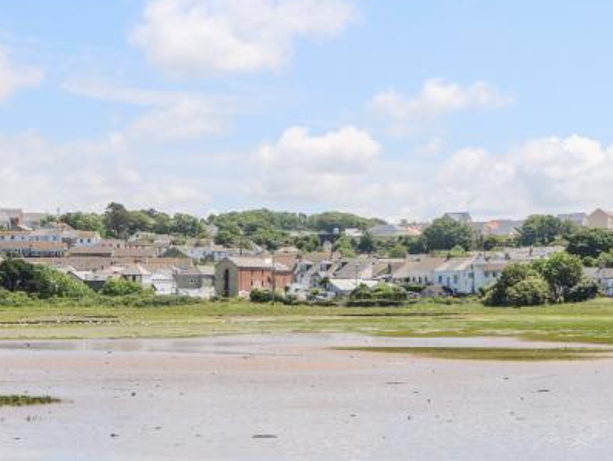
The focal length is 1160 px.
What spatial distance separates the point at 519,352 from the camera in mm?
64671

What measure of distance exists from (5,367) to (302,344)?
24666 millimetres

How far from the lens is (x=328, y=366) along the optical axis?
5591 centimetres

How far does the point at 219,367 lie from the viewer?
54.6 m

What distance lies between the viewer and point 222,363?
190ft

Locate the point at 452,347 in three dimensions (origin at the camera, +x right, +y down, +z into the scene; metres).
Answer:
(8.80, 7.08, 70.10)

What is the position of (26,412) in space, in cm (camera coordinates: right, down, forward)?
(-870, 566, 3600)

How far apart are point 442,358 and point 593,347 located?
13.4 m

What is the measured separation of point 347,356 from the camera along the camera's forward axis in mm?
62897

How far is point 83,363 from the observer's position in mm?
58668

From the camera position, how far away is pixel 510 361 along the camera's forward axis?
5721 centimetres

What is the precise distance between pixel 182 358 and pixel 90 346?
15043mm

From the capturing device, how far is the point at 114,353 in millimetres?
66191

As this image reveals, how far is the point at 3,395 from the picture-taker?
40970mm

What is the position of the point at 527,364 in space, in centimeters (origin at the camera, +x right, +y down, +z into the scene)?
(1050, 637, 5503)
